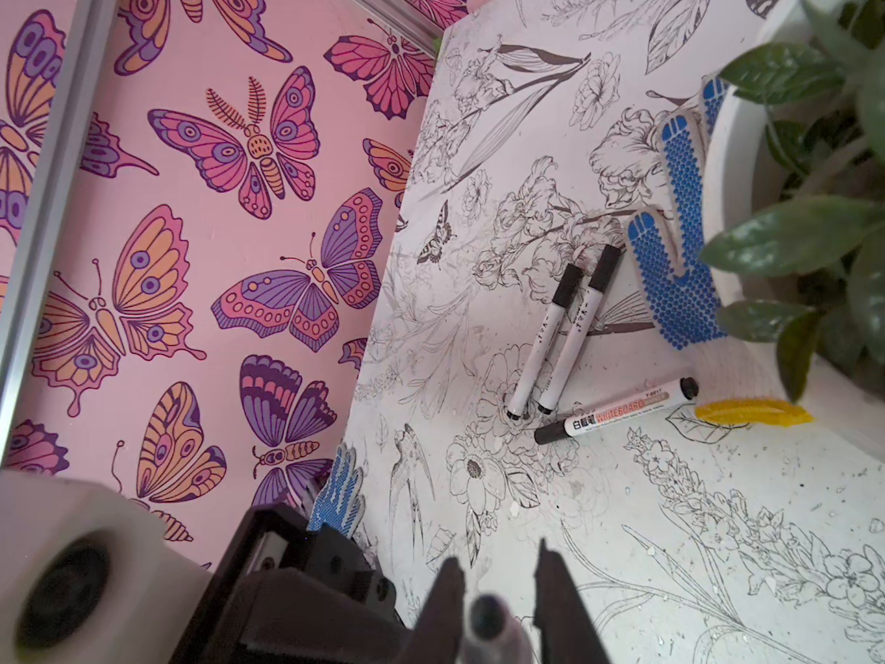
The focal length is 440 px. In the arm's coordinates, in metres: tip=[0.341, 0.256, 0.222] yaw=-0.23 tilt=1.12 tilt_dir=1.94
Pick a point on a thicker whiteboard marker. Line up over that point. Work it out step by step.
Thicker whiteboard marker: at (617, 408)
Where the gripper would land: (811, 536)
Error right in the picture ~ -0.095 m
Error up in the picture ~ 0.074 m
Picture right, in the arm's axes = (cos(yaw), sin(yaw)) = (cos(-0.23), sin(-0.23)) = (0.974, -0.228)
Picture up, in the arm's axes = (-sin(yaw), cos(yaw)) = (0.228, 0.974)
Move = error right * picture right + error up * picture up = -0.095 * (0.974, -0.228) + 0.074 * (0.228, 0.974) = (-0.076, 0.094) m
New position = tip + move = (0.341, 0.256) + (-0.076, 0.094) = (0.265, 0.350) m
Length of the move = sqrt((-0.076)**2 + 0.094**2) = 0.121 m
Lined up already (within 0.02 m)? 0.121 >= 0.02, so no
